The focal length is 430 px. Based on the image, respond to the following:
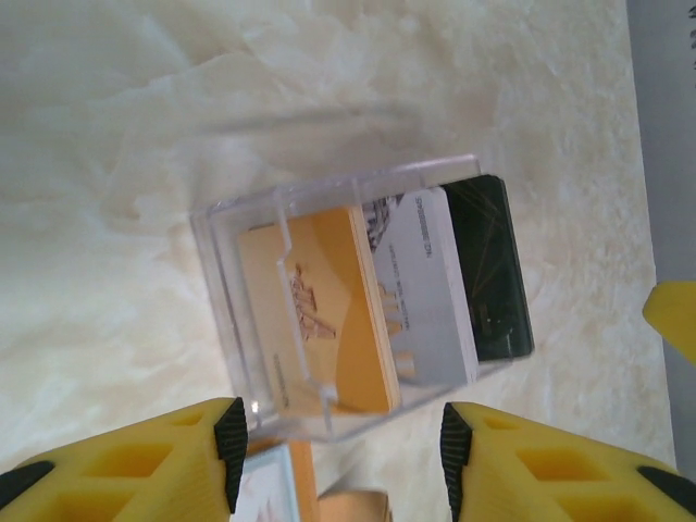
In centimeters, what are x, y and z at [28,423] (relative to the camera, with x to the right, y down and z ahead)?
(-11.0, 5.6, 14.9)

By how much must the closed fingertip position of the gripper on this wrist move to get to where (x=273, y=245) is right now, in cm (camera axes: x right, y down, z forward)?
(-2.9, -4.2, 8.8)

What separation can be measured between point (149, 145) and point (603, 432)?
0.436 meters

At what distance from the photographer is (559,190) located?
0.368m

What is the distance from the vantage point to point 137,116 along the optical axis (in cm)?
17.5

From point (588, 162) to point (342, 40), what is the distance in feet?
0.949

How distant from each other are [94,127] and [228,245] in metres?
0.070

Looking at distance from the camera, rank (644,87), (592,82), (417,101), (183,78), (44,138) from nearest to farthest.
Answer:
1. (44,138)
2. (183,78)
3. (417,101)
4. (592,82)
5. (644,87)

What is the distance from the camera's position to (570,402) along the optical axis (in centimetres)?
35.9

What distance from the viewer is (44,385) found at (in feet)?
0.498

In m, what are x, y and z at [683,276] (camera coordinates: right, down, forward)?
(0.404, 0.014, 0.499)

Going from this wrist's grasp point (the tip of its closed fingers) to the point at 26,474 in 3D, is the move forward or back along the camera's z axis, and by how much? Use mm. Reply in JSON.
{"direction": "back", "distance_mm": 33}

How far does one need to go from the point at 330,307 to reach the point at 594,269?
32.8 cm

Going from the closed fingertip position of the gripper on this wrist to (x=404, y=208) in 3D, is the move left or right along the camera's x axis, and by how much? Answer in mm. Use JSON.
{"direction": "right", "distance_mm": 26}

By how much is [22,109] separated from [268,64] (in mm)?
107

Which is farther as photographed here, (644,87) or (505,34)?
(644,87)

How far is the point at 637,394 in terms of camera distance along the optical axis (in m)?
0.438

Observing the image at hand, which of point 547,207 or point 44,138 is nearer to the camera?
point 44,138

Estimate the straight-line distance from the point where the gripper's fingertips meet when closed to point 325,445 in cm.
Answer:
13.9

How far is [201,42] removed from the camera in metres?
0.192

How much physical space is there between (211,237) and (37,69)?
0.088 m

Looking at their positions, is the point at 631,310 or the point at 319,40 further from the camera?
the point at 631,310

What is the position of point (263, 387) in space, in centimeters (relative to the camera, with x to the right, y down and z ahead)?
(-3.6, 5.8, 20.1)

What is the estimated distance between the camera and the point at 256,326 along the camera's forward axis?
0.645 ft

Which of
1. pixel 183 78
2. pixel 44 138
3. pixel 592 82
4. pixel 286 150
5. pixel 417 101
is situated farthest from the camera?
pixel 592 82

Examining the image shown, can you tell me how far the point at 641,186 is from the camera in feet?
1.549

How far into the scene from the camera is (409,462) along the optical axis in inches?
9.86
